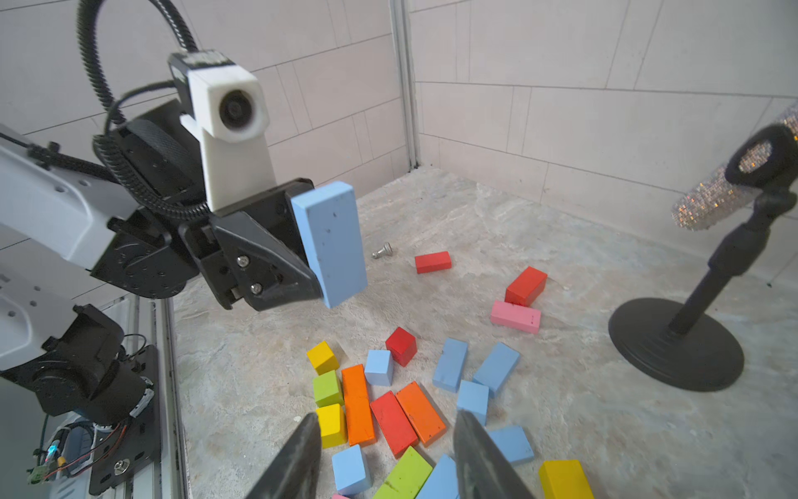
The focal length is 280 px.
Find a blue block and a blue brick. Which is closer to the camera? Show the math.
Blue block: pixel (325, 208), depth ≈ 13.9 cm
Blue brick: pixel (350, 470), depth ≈ 27.3 cm
Compare the depths: 13.9 < 27.3
Closer to the camera: blue block
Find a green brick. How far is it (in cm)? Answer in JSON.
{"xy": [411, 472], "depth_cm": 27.6}
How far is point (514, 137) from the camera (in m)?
0.565
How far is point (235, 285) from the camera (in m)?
0.210
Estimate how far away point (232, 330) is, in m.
0.486
